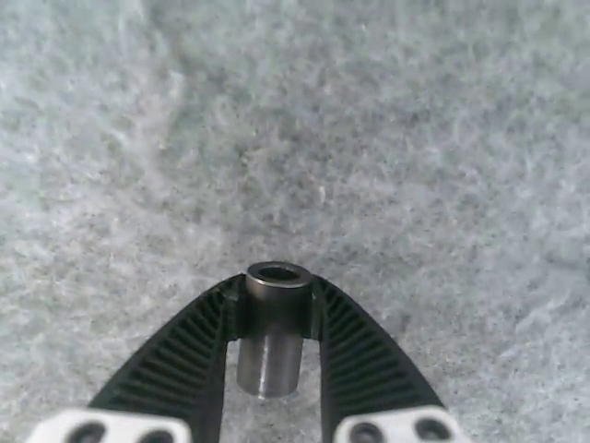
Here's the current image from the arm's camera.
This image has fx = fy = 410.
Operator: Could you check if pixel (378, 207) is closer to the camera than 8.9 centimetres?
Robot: no
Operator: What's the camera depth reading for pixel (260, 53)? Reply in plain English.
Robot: I'd say 11.1 centimetres.
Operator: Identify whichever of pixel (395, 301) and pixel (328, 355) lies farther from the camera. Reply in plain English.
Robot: Pixel (395, 301).
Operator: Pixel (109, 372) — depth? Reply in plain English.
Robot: Depth: 14.0 centimetres.
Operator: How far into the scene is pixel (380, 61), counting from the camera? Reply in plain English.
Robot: Close to 11.1 centimetres.
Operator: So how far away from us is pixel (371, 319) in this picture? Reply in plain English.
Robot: Its depth is about 10.5 centimetres.
